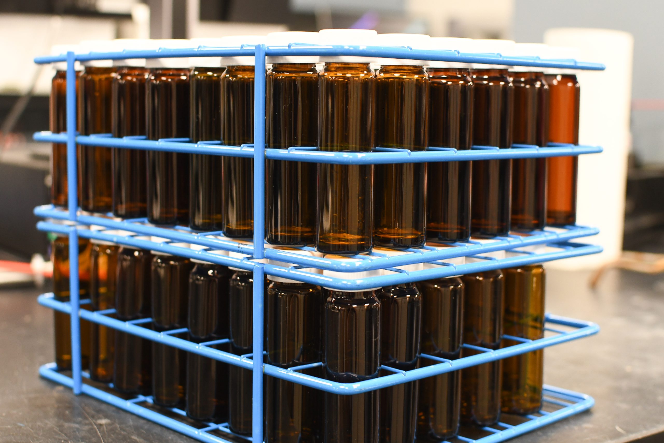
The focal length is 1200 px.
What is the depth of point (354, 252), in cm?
54.3
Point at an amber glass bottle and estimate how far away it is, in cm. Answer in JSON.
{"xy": [287, 134], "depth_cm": 56.2}
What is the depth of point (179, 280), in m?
0.63
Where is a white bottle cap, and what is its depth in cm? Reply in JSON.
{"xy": [350, 273], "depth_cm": 54.6}
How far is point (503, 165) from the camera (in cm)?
60.9
